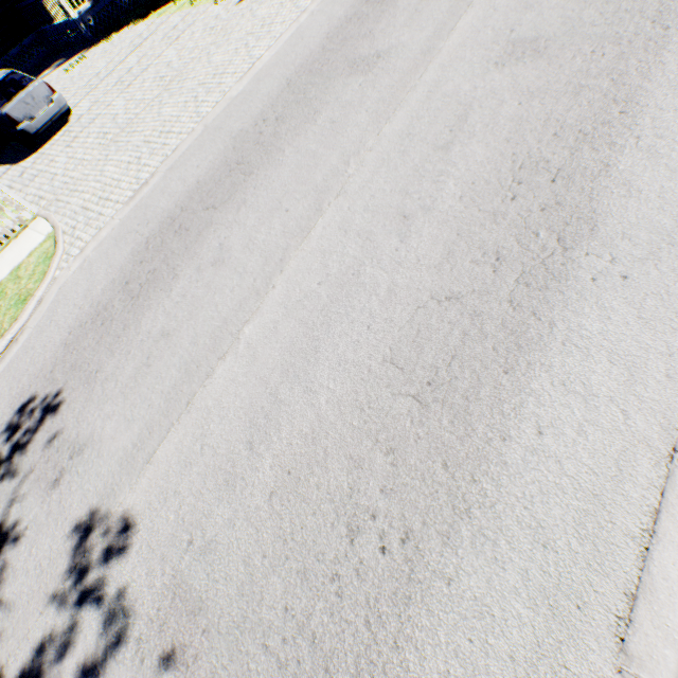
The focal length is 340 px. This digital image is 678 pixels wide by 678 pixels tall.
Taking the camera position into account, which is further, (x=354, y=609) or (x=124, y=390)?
(x=124, y=390)

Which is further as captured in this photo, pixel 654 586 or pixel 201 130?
pixel 201 130

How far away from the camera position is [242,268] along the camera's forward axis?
4730 mm

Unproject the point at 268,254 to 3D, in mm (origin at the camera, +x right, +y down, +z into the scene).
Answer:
(-972, -1163, 4680)

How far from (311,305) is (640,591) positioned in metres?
3.48

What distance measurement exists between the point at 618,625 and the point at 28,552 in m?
5.42

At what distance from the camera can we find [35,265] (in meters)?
6.86

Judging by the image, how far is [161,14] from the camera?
14352 mm

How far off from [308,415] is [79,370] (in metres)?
3.83

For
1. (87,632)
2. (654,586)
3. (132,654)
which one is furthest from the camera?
(87,632)

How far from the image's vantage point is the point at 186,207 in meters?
6.04

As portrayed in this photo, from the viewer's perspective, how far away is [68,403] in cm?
468

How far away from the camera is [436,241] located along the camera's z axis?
3824 mm

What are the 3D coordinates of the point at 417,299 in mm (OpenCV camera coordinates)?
(828, -417, 3555)

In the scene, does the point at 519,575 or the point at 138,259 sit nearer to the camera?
the point at 519,575

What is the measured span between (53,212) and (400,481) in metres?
9.84

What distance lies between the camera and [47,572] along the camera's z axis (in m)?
3.54

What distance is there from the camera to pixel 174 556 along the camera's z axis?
3.16 meters

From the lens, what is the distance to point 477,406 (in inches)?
113

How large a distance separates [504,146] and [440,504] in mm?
4127

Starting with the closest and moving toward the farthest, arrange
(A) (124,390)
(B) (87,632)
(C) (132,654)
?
(C) (132,654)
(B) (87,632)
(A) (124,390)

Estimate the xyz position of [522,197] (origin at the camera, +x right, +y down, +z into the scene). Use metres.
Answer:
(2.01, -1.55, 3.71)

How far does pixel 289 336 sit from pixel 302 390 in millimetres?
706
